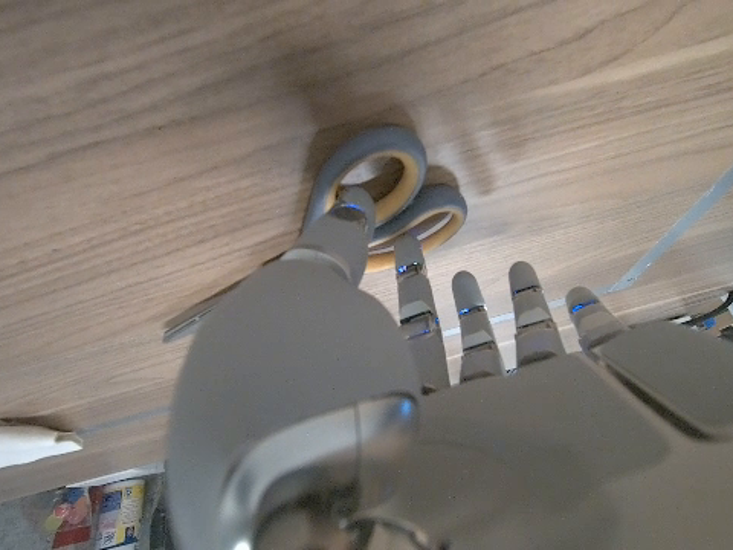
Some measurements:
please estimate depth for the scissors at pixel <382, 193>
Roughly 0.164 meters.
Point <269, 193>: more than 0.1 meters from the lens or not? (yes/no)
yes
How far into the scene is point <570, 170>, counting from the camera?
Somewhere near 0.176 meters.
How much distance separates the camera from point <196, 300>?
Somewhere near 0.213 meters.
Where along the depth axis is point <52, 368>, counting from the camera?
It's 0.253 meters away.
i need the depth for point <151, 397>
The depth is 0.341 meters.
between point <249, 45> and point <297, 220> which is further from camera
point <297, 220>
